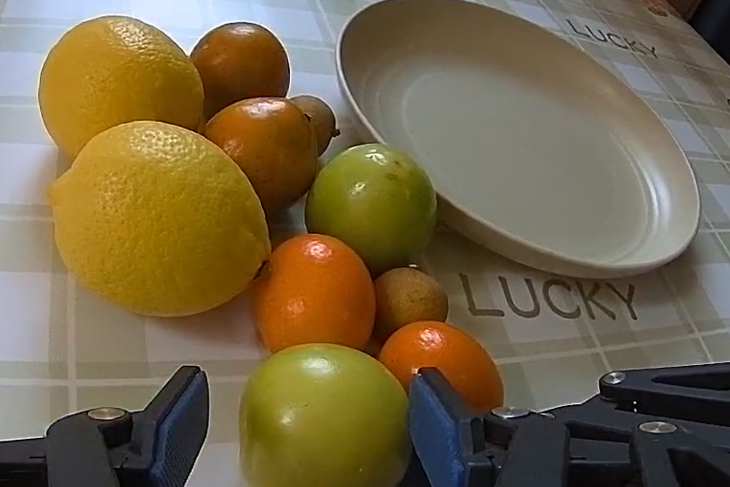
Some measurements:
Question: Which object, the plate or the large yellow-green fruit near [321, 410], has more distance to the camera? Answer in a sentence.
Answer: Comparing how far the plate and the large yellow-green fruit near [321, 410] are from the camera, the farther is the plate.

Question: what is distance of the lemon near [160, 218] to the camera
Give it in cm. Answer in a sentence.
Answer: The lemon near [160, 218] lies at roughly 17.5 cm from the camera.

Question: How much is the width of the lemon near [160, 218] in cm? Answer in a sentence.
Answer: The lemon near [160, 218] measures 5.9 cm across.

